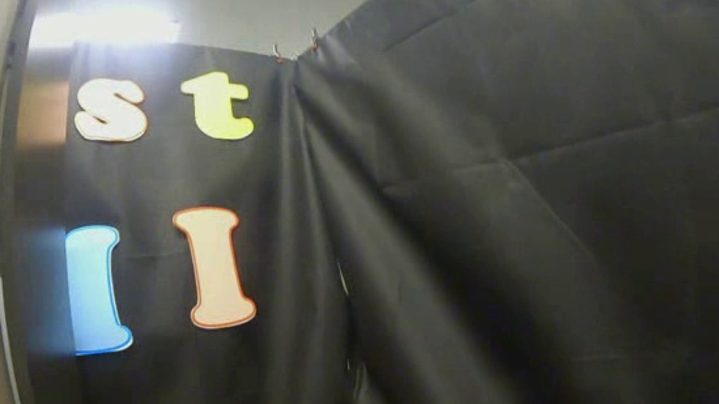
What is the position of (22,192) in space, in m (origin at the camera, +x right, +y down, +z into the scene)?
(-0.320, -0.023, 0.311)

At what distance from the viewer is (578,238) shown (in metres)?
0.639

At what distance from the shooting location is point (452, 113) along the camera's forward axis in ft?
2.813

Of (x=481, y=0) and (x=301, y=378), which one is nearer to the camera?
(x=481, y=0)

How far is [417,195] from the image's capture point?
0.908m

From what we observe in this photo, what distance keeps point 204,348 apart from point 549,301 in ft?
2.364

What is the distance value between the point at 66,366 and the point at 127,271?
0.394 meters

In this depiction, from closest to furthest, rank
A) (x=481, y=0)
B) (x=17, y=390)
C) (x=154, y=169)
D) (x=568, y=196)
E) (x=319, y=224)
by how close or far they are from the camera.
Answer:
(x=17, y=390) → (x=568, y=196) → (x=481, y=0) → (x=154, y=169) → (x=319, y=224)

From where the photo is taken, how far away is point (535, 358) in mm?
648

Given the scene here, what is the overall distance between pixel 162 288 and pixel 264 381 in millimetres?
361

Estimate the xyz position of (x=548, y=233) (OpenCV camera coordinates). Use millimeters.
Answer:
(334, 48, 679)

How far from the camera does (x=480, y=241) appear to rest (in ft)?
2.546

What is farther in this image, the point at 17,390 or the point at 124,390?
the point at 124,390

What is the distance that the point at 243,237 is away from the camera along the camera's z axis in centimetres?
101.2

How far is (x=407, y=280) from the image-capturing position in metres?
0.900

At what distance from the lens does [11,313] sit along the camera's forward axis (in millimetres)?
259

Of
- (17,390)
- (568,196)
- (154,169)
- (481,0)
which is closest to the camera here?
(17,390)

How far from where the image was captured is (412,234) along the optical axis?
3.005ft

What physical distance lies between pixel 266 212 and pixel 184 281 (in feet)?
1.060

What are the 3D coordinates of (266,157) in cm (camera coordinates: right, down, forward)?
(-26.1, -14.7, 117.1)

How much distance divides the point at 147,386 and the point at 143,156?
0.628 metres

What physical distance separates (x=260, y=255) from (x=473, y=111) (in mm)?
642
